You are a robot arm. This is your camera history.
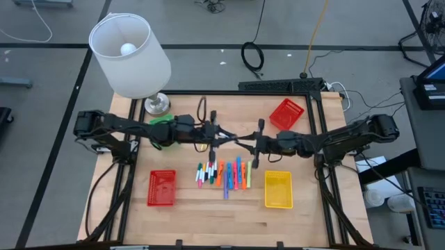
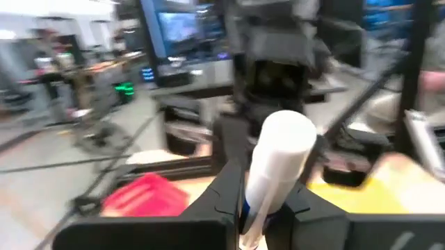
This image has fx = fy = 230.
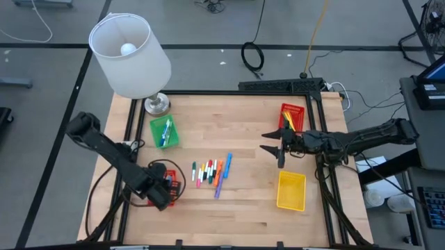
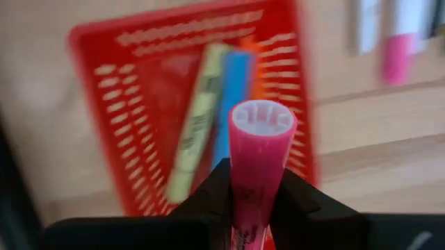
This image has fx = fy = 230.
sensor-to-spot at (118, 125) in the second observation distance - 2.34 m.
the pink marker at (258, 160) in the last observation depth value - 0.07 m.
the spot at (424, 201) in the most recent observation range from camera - 0.22 m.
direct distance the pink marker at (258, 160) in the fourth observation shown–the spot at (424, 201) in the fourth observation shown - 0.25 m.
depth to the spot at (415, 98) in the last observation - 0.20 m.
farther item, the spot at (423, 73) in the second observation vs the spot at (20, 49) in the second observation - The spot at (20, 49) in the second observation.
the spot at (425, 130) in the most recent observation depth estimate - 0.20 m.
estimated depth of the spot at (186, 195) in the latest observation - 0.19 m.
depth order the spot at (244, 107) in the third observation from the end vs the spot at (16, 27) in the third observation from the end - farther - The spot at (16, 27) in the third observation from the end.
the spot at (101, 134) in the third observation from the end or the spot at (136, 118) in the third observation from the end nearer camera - The spot at (101, 134) in the third observation from the end.
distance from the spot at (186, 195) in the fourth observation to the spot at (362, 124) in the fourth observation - 0.17 m.
